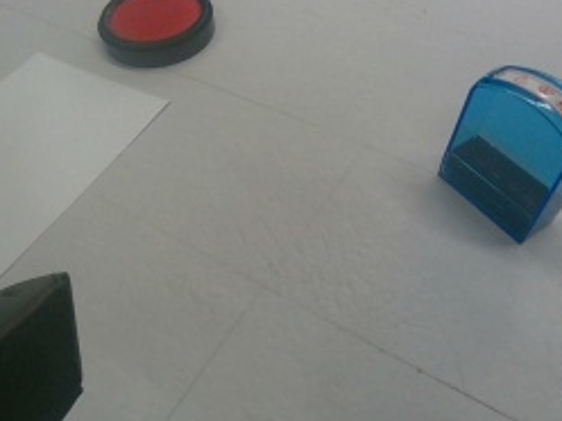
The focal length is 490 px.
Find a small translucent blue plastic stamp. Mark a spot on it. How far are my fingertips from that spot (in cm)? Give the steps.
Where the fingertips would meet: pixel (314, 288), depth: about 11.2 cm
Small translucent blue plastic stamp: pixel (529, 139), depth: about 17.9 cm
Ahead = object depth - fingertip depth = 17.9 - 11.2 = 6.7 cm
Right of the fingertips: about 8.4 cm
Down from the fingertips: about -5.1 cm
Distance = sqrt(ahead^2 + right^2 + down^2) = sqrt(6.7^2 + 8.4^2 + (-5.1)^2) = 11.9 cm
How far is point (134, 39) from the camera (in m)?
0.281
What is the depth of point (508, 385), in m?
0.177
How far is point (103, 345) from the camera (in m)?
0.197
